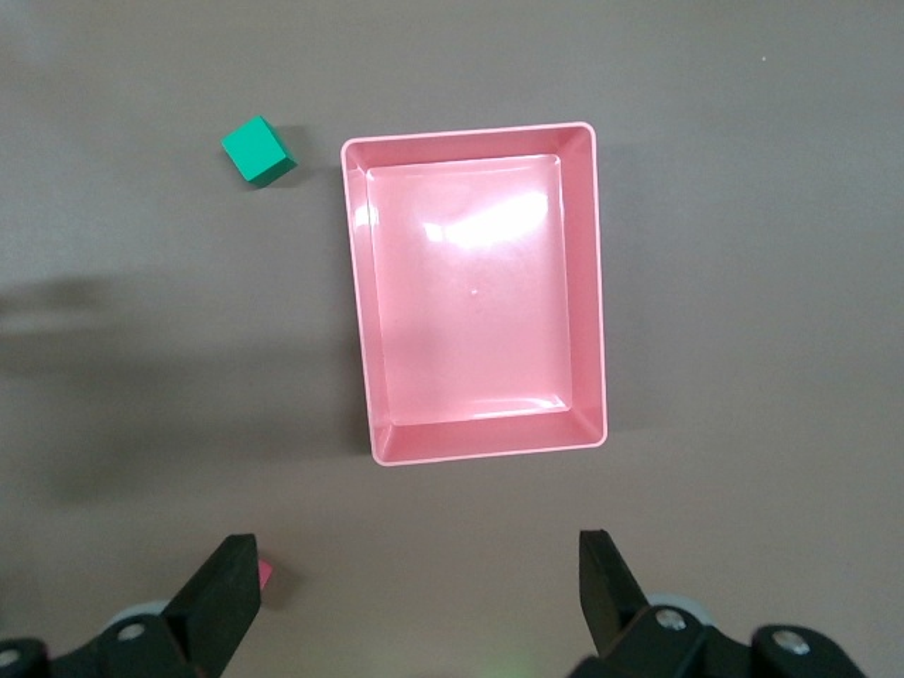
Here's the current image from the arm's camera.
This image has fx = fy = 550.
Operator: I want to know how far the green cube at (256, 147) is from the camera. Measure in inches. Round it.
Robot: I'd say 22 inches.
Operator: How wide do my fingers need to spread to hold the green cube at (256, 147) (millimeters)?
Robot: Probably around 53 millimeters.
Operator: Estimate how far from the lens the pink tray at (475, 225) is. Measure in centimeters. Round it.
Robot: Roughly 62 centimeters from the viewpoint.
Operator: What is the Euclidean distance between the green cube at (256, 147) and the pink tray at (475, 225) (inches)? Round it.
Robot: Roughly 10 inches in a straight line.
